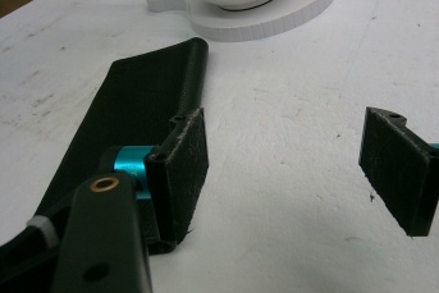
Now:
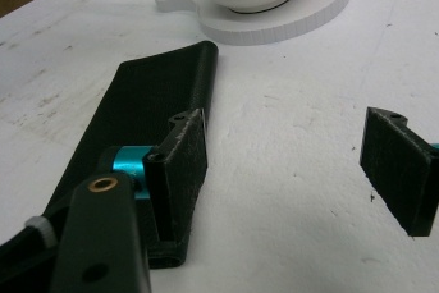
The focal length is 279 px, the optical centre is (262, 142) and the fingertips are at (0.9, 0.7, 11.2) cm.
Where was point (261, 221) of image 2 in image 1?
[250, 207]
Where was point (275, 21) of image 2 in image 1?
[264, 17]
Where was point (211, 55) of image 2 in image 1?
[201, 52]
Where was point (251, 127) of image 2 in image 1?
[240, 119]
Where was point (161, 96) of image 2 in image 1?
[153, 92]
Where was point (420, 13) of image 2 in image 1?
[404, 6]
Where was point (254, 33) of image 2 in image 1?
[243, 30]
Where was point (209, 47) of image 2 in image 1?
[199, 45]
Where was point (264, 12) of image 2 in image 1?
[252, 9]
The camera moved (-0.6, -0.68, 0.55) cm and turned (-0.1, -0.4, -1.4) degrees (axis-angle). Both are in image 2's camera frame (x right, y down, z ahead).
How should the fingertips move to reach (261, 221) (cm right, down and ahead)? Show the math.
Match in image 1: (250, 207)
Lens distortion: small
Without the rotation = (250, 207) rotated by (0.1, 0.4, 1.4) degrees = (250, 206)
Parallax in y = 206 − 221 = -15 px
Pixels from centre = 206 − 142 = 64 px
Depth = (focal length × move down − pixels from centre × move ahead) / parallax = (279 × (-0.68) − 64 × 0.55) / (-15) = (-189.72 − 35.2) / (-15) = -224.92 / (-15) = 15.0 cm
Right of the camera = (x − centre x) × depth / focal length = (261 − 262) × 15.0 / 279 = -0.1 cm
Down from the camera = (y − centre y) × depth / focal length = (221 − 142) × 15.0 / 279 = 4.2 cm
From the fingertips = (right, down, depth) − fingertips = (-0.1, 4.2, 15.0) − (0.9, 0.7, 11.2) = (-1.0, 3.5, 3.8) cm
Would the fingertips close on that exact spot? no
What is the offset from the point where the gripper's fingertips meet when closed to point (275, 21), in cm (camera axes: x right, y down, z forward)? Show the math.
Match in image 1: (264, 17)
Lens distortion: small
Without the rotation = (264, 17) rotated by (0.1, 0.4, 1.4) degrees = (269, 17)
Parallax in x = 269 − 275 = -6 px, too small to triangulate
Depth ≈ 25.5 cm
Right of the camera ≈ 1.3 cm
Down from the camera ≈ -11.2 cm
From the fingertips = (right, down, depth) − fingertips = (1.3, -11.2, 25.5) − (0.9, 0.7, 11.2) = (0.4, -11.9, 14.3) cm
Would the fingertips close on that exact spot? no
